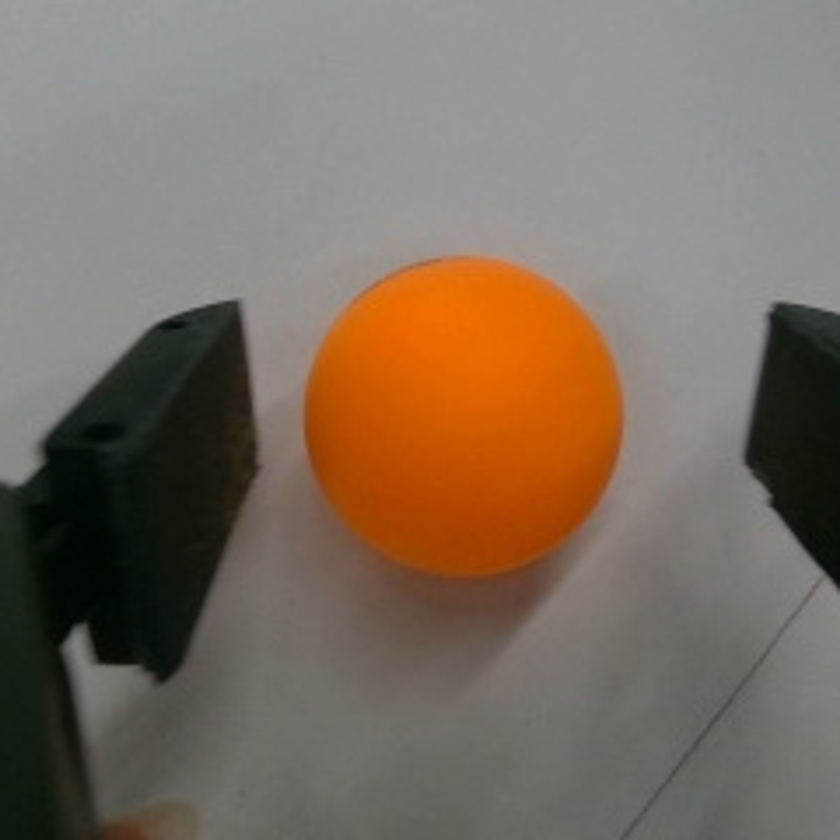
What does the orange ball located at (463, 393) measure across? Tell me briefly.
The estimated width of the orange ball located at (463, 393) is 0.037 metres.
